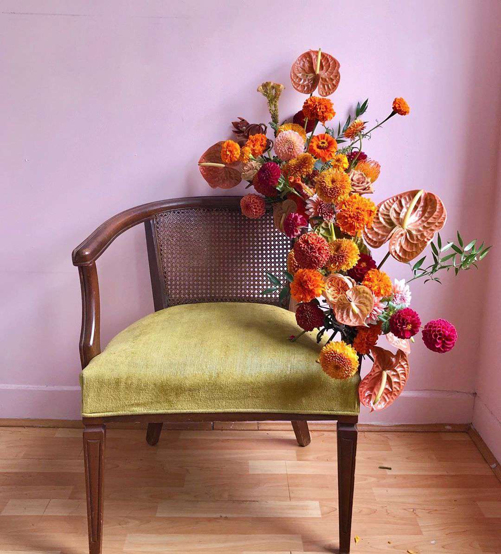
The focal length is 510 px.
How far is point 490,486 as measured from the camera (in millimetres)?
1423

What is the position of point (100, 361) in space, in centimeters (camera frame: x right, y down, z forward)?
(-32, 18, 109)

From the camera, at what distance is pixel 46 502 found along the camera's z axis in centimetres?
135

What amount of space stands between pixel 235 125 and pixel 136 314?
67cm

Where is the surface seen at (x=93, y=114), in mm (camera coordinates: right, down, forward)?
(-465, -478, 1501)

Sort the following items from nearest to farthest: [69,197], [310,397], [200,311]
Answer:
[310,397], [200,311], [69,197]

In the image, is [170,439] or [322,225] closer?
[322,225]

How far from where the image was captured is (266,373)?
1.07 metres

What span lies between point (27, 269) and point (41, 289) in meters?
0.08

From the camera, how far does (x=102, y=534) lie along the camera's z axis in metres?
1.22

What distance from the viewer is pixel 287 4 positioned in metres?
1.43

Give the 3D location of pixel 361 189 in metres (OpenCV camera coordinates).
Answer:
(0.24, -0.19, 1.12)

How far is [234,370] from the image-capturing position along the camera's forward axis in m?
1.07

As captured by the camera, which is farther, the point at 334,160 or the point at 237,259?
the point at 237,259

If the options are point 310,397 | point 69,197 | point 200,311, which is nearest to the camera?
point 310,397

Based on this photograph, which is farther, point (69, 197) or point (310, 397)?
point (69, 197)

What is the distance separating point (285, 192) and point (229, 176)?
23 centimetres

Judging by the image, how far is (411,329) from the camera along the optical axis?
3.19 ft

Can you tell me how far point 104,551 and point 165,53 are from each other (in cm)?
132

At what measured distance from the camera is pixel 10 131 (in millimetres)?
1521

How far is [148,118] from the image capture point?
150cm

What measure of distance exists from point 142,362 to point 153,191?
0.65 m

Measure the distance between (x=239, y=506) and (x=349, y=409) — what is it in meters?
0.48
